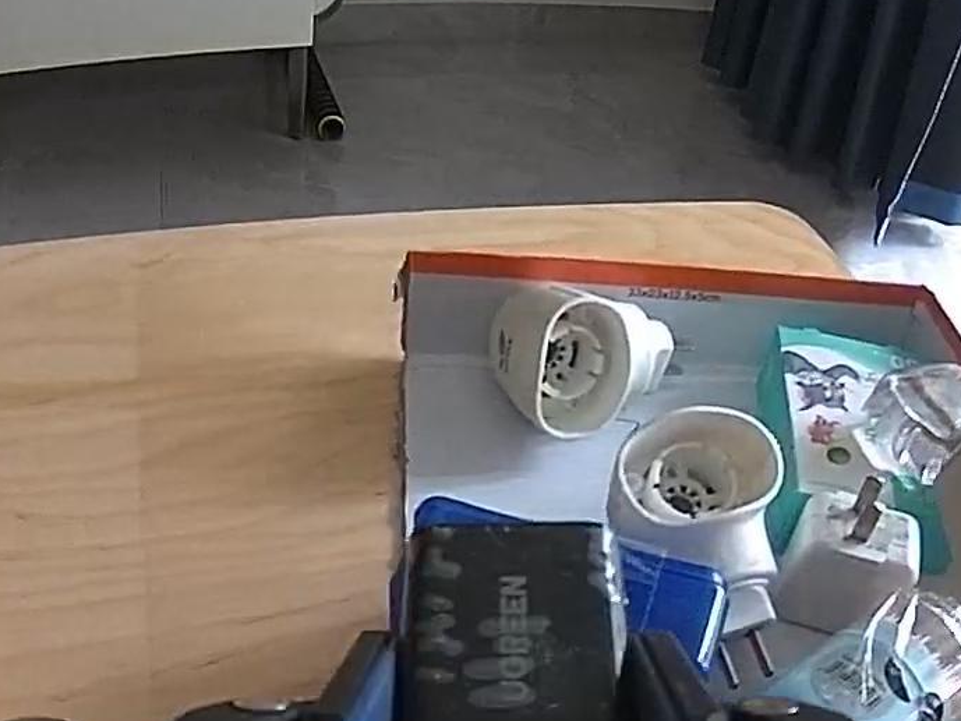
check: width of the small white adapter @ (571, 353) < 4.4 inches? Answer yes or no.
Answer:
yes
checking depth order, the black charger or the small white adapter @ (571, 353) nearer the camera?
Answer:
the black charger
